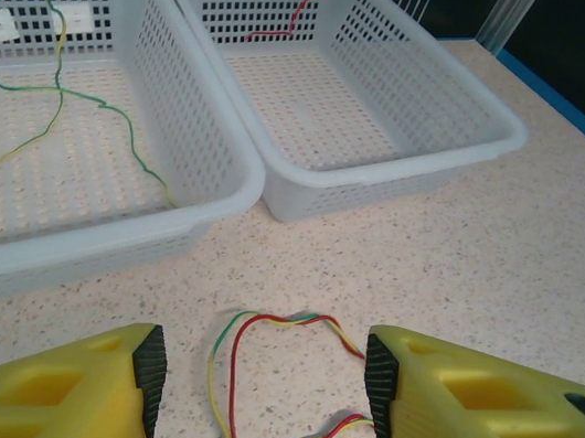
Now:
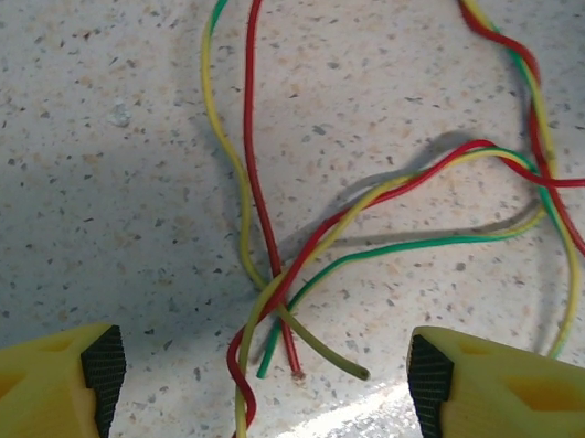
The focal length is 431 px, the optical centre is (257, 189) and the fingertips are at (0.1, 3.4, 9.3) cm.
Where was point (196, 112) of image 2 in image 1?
[202, 399]
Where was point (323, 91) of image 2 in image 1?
[271, 386]
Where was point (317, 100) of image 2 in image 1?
[267, 392]
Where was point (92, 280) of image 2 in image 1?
out of view
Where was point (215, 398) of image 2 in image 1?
out of view
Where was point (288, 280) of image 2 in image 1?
out of view
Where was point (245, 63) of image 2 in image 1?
[230, 372]
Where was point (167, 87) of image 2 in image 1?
[186, 385]
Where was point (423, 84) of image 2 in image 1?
[324, 381]
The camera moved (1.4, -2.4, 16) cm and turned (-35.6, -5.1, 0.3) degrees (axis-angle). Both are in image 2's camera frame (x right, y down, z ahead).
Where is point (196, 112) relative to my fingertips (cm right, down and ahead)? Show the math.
Match in image 1: (202, 399)
Lens distortion: small
With the camera's turn undone = (202, 399) rotated by (35.6, 5.1, -0.3) degrees = (245, 116)
Disparity in x = 245 - 196 = 49 px
Pixels from centre = 245 - 257 = -12 px
Depth = (focal length × move right - pixels from centre × move ahead) / disparity = (431 × 1.4 - (-12) × 16) / 49 = (603.4 - (-192)) / 49 = 795.4 / 49 = 16.2 cm
Right of the camera = (x - centre x) × depth / focal length = (196 - 257) × 16.2 / 431 = -2.3 cm
Down from the camera = (y - centre y) × depth / focal length = (112 - 189) × 16.2 / 431 = -2.9 cm
From the fingertips = (right, down, depth) - fingertips = (-2.3, -2.9, 16.2) - (0.1, 3.4, 9.3) = (-2.4, -6.3, 6.9) cm
Is that point where the fingertips would close? no
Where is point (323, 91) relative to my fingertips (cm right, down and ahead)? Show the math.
Match in image 1: (271, 386)
Lens distortion: small
With the camera's turn undone = (271, 386) rotated by (35.6, 5.1, -0.3) degrees = (309, 105)
Disparity in x = 309 - 323 = -14 px
Pixels from centre = 309 - 257 = 52 px
Depth = (focal length × move right - pixels from centre × move ahead) / disparity = (431 × 1.4 - 52 × 16) / (-14) = (603.4 - 832) / (-14) = -228.6 / (-14) = 16.3 cm
Right of the camera = (x - centre x) × depth / focal length = (323 - 257) × 16.3 / 431 = 2.5 cm
Down from the camera = (y - centre y) × depth / focal length = (91 - 189) × 16.3 / 431 = -3.7 cm
From the fingertips = (right, down, depth) - fingertips = (2.5, -3.7, 16.3) - (0.1, 3.4, 9.3) = (2.4, -7.1, 7.0) cm
Is that point where the fingertips would close? no
